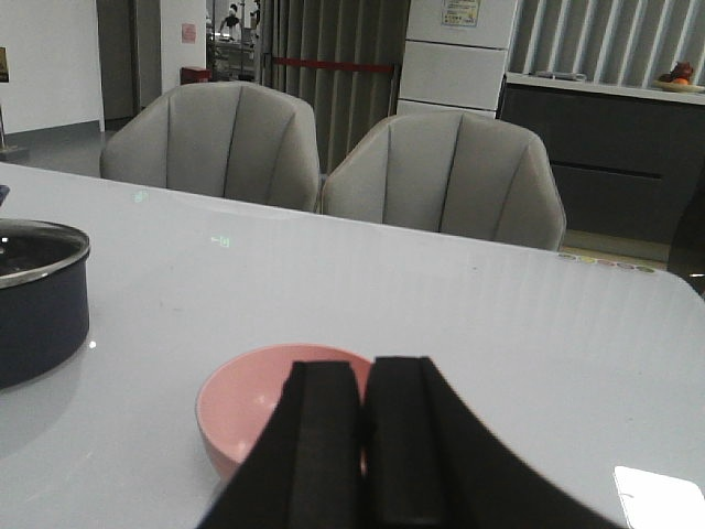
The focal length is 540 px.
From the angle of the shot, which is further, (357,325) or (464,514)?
(357,325)

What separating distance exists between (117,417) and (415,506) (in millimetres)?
388

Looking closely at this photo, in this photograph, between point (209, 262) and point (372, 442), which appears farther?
point (209, 262)

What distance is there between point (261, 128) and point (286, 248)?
53.1 centimetres

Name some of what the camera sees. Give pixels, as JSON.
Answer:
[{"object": "pink bowl", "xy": [266, 414]}]

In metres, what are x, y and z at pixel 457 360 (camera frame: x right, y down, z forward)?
(0.105, 0.106, 0.526)

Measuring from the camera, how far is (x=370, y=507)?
7.9 cm

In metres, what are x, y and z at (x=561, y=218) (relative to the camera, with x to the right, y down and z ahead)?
(0.387, -0.061, 0.996)

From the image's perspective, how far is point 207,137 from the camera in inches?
48.60

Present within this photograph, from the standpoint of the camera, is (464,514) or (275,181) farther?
(275,181)

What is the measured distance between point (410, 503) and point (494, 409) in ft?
1.353

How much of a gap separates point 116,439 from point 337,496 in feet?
1.196

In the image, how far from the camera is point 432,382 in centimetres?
10.1

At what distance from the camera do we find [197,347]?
50.5 cm

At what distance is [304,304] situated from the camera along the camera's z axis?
1.985 feet

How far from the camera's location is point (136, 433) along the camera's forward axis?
1.285 ft

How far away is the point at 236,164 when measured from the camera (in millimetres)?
1237

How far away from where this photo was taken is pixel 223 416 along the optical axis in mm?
364
